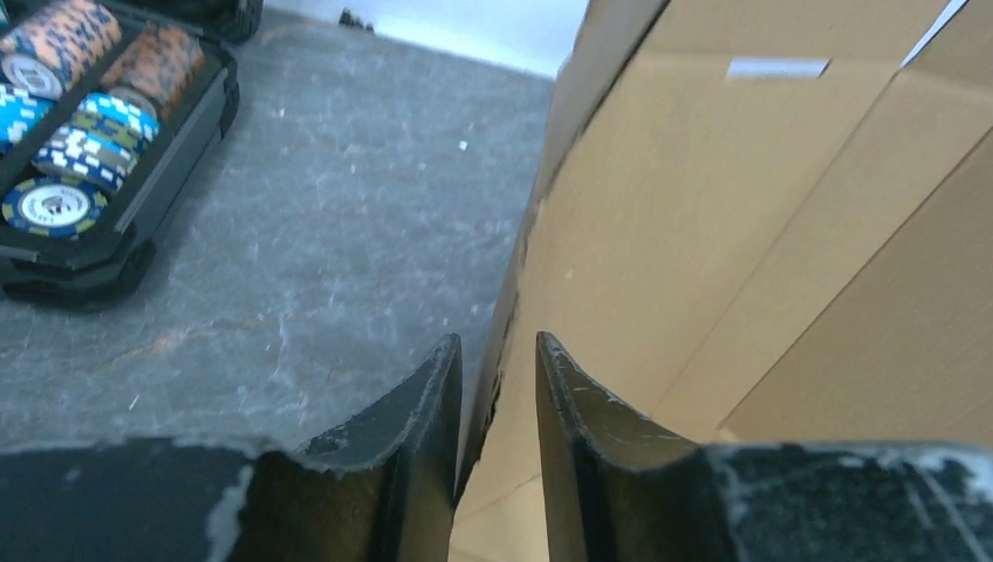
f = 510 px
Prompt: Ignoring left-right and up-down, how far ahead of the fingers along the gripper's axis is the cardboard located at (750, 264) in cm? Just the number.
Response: 7.6

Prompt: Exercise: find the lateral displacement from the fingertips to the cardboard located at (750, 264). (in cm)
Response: right: 11.8

